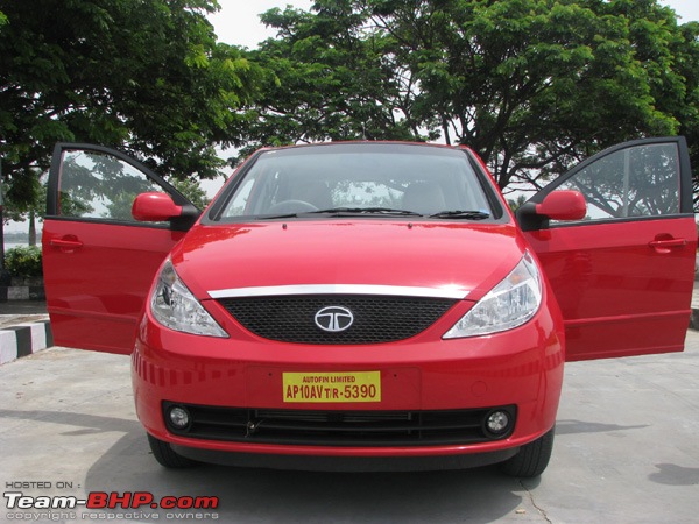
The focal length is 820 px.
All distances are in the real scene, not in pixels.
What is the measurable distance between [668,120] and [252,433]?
1906cm

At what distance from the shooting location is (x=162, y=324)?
2.94m

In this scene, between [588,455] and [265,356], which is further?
[588,455]

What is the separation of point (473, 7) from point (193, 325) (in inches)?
707

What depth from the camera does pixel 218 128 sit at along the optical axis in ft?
47.4

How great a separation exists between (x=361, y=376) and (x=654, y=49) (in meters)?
20.0

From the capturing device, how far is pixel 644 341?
4.02 m

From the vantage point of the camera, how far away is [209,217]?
12.3 ft

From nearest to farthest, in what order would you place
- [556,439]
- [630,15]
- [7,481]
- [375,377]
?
[375,377], [7,481], [556,439], [630,15]

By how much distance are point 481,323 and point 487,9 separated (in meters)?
17.4

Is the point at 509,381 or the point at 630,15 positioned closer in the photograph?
the point at 509,381

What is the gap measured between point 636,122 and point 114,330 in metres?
18.1

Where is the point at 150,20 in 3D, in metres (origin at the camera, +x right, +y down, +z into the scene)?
(-2.83, -3.44, 11.62)

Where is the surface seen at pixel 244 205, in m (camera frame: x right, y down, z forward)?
(-0.51, -0.27, 3.97)

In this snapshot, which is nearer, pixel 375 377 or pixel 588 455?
pixel 375 377

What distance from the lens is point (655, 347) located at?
403 centimetres

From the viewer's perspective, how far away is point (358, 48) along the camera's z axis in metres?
22.0

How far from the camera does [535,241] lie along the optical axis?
3.92 metres

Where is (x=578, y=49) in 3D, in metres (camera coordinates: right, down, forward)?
(5.07, -4.71, 18.08)

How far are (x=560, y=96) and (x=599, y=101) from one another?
0.92m

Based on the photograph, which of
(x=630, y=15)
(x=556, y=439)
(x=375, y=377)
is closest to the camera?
(x=375, y=377)

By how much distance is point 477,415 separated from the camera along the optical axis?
279cm

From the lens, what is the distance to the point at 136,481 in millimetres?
3281
